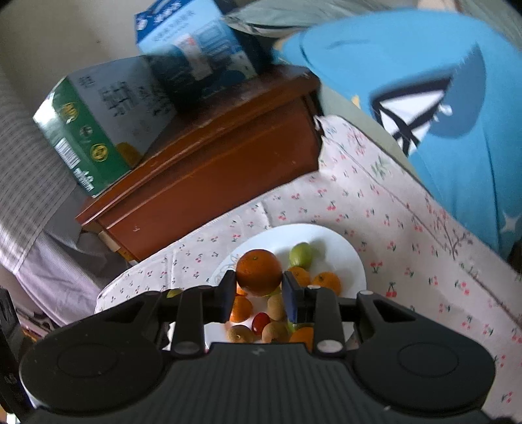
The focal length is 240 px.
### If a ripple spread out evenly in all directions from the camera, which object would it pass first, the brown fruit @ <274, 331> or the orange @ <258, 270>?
the orange

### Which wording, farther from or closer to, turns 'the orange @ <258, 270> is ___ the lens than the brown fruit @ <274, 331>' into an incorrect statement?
farther from

